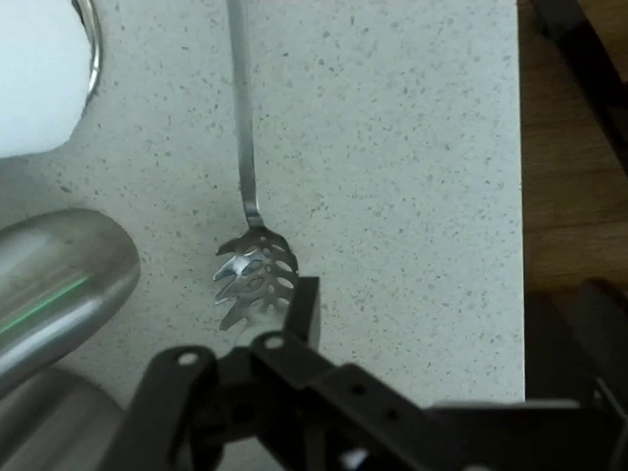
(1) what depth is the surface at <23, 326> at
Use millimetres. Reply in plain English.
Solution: Relative to the camera, the surface at <23, 326> sits at a depth of 261 mm.
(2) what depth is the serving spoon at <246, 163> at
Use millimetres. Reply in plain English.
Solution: Relative to the camera, the serving spoon at <246, 163> sits at a depth of 302 mm.
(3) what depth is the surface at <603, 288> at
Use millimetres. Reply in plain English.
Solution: Relative to the camera, the surface at <603, 288> sits at a depth of 138 mm.
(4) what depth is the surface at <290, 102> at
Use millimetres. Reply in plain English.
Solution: Relative to the camera, the surface at <290, 102> sits at a depth of 310 mm.
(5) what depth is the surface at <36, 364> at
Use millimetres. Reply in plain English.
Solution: Relative to the camera, the surface at <36, 364> sits at a depth of 269 mm.
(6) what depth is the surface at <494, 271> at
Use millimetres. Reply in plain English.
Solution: Relative to the camera, the surface at <494, 271> sits at a depth of 326 mm.
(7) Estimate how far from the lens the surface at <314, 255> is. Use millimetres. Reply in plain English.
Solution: The distance from the camera to the surface at <314, 255> is 341 mm.
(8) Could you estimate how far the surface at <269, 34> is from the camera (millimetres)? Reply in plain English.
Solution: Relative to the camera, the surface at <269, 34> sits at a depth of 299 mm.
